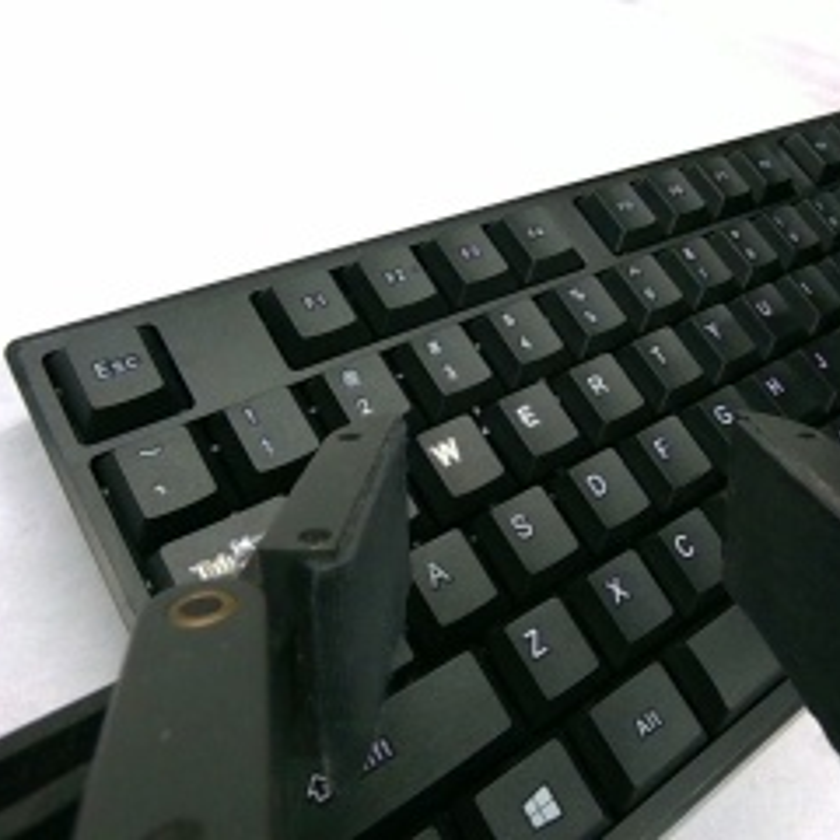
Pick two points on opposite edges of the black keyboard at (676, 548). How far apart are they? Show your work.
Actual size ≈ 13.5 cm
Edges: (575, 186), (735, 759)
Size in the image = √((735 − 575)² + (759 − 186)²) = 595 px
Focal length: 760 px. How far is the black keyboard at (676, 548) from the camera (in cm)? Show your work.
Distance = focal length × actual size / size in the image = 760 × 13.5 / 595 = 17.2 cm
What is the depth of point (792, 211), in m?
0.213
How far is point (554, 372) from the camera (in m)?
0.164
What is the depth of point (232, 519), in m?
0.125
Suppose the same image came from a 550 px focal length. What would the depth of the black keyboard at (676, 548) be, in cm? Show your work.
Distance = focal length × actual size / size in the image = 550 × 13.5 / 595 = 12.5 cm
